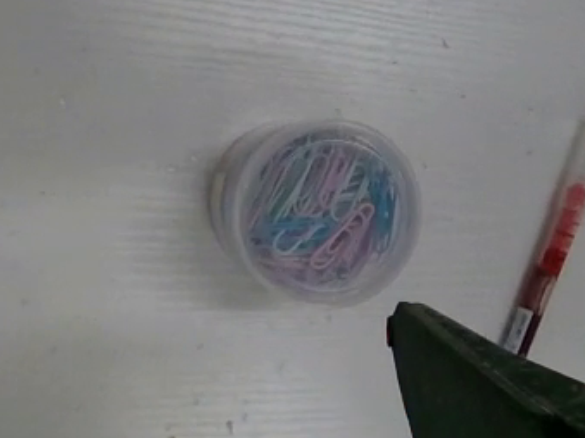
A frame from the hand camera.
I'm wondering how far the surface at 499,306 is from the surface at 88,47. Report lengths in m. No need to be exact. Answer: It comes to 0.19 metres.
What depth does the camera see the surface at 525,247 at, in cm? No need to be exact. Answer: The surface at 525,247 sits about 29 centimetres away.
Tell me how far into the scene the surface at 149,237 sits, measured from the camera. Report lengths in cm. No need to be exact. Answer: Approximately 24 centimetres.
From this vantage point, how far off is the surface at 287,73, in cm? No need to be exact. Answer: It's about 25 centimetres away.
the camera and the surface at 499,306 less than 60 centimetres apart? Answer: Yep.
